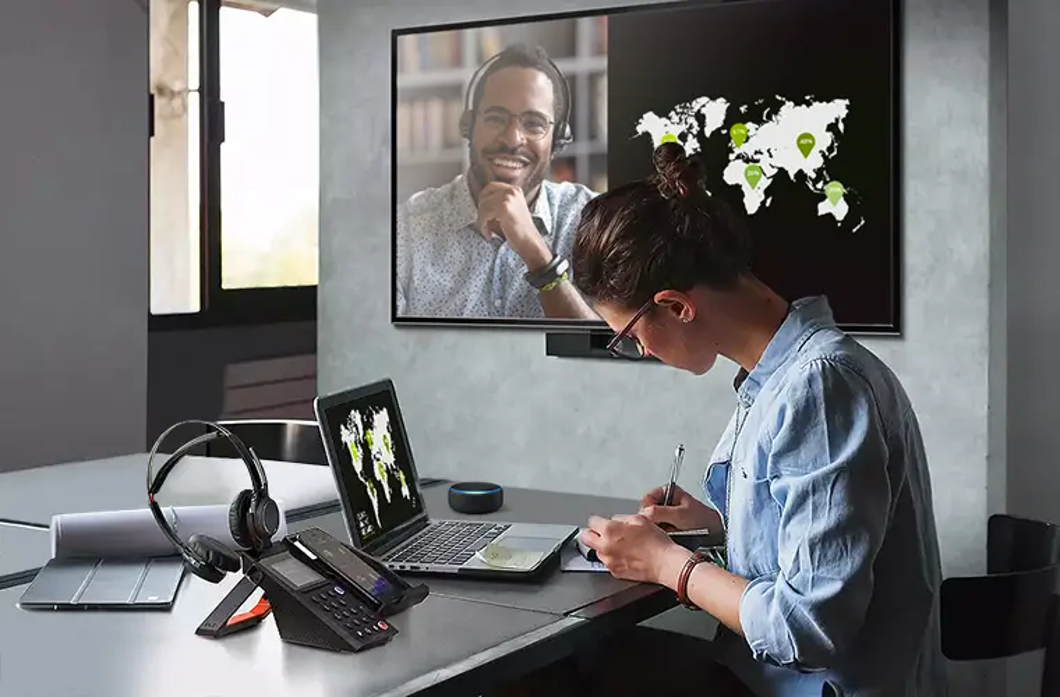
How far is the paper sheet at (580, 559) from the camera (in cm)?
197.0
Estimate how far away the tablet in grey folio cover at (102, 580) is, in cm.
181.9
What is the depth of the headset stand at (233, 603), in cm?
164.2
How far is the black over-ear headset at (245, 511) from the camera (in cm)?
163.2
